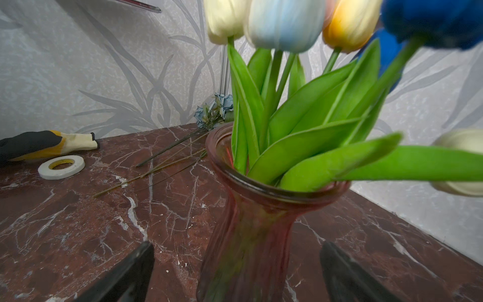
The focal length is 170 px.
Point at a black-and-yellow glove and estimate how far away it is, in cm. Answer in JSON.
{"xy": [44, 145], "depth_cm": 37.5}
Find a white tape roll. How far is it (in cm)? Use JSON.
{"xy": [61, 166], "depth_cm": 38.1}
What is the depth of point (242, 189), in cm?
8.8
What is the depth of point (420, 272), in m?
0.297
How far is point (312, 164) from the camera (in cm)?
8.1
